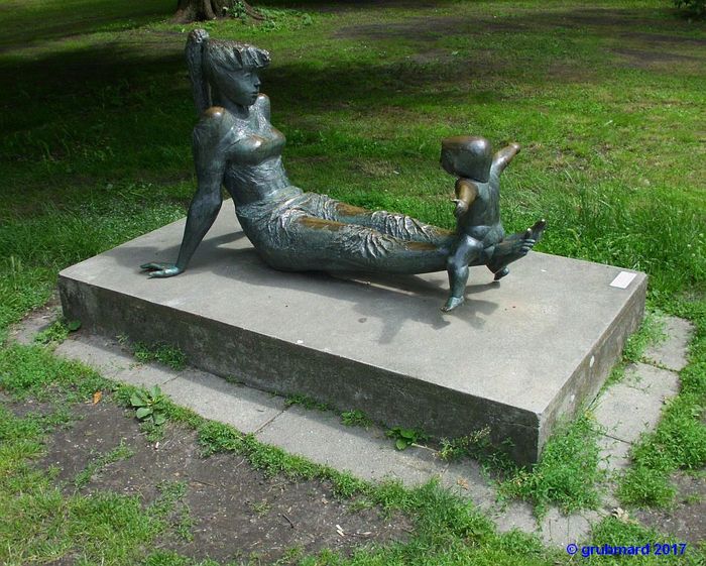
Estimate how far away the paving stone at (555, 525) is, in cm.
321.5
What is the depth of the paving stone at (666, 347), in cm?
457.0
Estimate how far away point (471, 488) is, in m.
3.477
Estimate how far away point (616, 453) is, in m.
3.637
